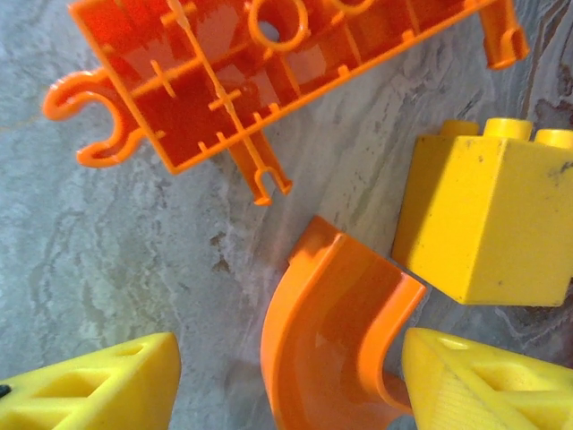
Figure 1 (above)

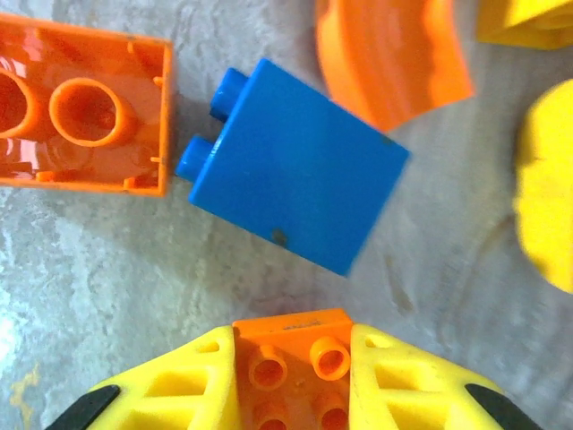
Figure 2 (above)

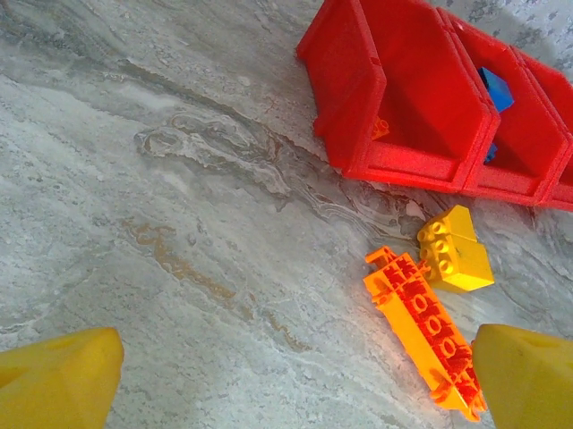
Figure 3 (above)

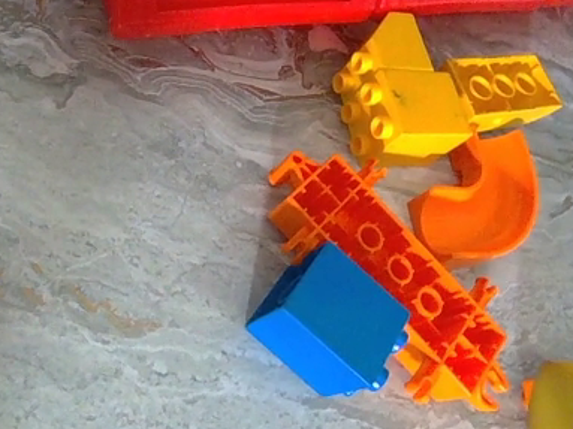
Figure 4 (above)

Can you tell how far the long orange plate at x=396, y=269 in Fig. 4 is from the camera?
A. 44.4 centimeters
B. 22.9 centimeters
B
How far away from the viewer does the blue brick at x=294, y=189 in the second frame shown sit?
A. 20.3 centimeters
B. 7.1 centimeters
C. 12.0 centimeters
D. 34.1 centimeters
B
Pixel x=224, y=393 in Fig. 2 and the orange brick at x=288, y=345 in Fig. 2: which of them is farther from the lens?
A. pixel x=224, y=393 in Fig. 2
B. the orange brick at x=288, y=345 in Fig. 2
B
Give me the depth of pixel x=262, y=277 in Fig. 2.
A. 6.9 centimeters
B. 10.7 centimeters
B
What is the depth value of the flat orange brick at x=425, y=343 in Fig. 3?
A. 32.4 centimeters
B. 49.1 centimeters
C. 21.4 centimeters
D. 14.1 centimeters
C
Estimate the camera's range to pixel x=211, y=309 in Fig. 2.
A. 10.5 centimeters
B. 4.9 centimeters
A
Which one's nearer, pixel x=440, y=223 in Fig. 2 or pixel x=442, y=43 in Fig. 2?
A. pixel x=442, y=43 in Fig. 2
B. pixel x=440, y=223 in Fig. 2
A
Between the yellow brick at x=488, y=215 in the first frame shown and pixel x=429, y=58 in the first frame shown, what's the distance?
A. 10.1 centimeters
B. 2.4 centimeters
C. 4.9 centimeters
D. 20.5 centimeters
C
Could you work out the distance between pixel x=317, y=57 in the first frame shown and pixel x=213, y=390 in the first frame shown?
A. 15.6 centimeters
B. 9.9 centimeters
B
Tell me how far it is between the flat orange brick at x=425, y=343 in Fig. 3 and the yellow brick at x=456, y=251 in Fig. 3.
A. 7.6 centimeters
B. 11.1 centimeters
A
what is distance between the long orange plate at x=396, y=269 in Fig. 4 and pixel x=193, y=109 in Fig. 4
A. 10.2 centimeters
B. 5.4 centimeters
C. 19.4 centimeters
A
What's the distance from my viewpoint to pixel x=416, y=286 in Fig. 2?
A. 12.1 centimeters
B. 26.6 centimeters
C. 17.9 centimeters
A
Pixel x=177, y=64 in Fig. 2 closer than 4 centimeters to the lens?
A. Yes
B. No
B
